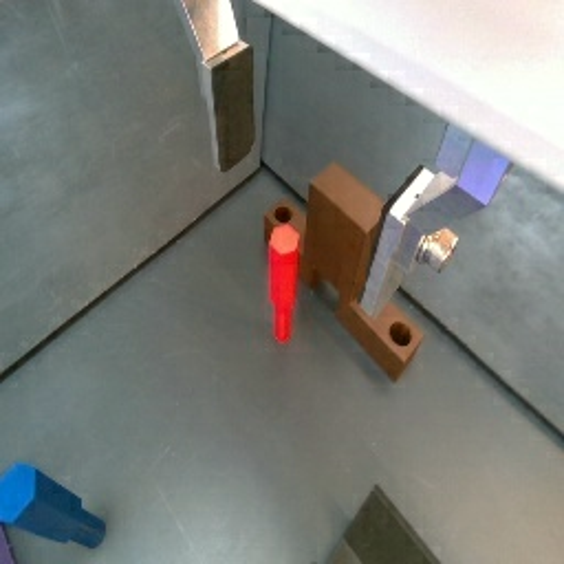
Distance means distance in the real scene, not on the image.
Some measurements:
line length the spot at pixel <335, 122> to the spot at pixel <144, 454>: 13 inches
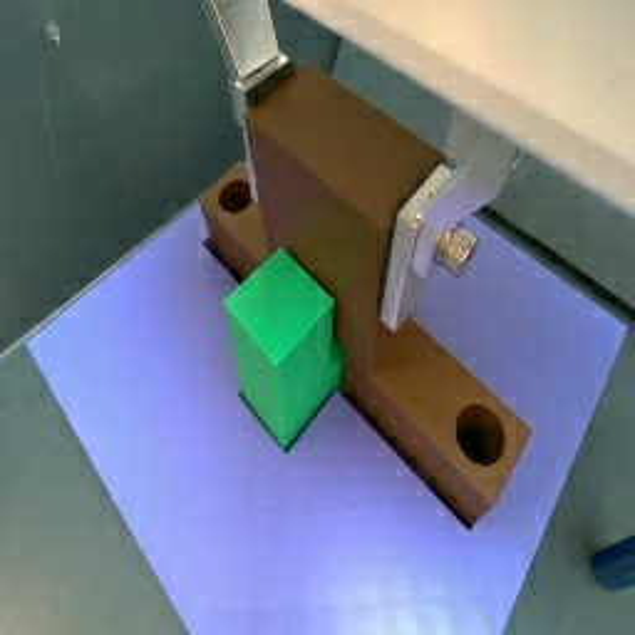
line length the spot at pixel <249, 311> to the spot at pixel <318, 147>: 2 inches
